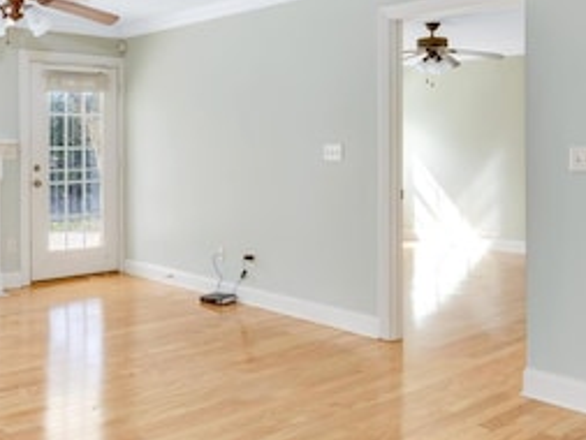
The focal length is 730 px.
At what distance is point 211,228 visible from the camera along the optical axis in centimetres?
610

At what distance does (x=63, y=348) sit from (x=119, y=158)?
283 centimetres

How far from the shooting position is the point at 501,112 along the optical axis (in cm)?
884

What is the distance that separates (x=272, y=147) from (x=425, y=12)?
5.39ft

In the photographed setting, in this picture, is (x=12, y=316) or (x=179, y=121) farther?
(x=179, y=121)

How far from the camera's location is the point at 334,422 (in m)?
3.43

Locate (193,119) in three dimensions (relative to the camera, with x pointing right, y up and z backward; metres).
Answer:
(-0.87, 0.88, -6.19)

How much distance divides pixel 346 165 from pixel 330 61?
0.74 metres

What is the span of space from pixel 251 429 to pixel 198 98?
3467 millimetres

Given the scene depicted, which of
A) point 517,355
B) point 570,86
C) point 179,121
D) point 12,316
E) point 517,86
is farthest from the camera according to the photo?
point 517,86

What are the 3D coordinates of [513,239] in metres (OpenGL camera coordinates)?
(2.60, -0.21, -8.82)

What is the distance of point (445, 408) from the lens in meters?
3.63

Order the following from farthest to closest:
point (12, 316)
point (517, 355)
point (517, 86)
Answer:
1. point (517, 86)
2. point (12, 316)
3. point (517, 355)

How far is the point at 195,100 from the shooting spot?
6.14 meters

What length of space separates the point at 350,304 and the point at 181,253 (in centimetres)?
199

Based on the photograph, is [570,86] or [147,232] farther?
[147,232]

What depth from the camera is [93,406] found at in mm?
3590

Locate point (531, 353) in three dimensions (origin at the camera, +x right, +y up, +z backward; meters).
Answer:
(1.20, -0.66, -3.80)

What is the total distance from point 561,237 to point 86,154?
4.65 m

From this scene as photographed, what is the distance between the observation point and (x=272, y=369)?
4.19 metres

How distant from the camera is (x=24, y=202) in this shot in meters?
6.41

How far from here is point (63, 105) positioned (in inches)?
261
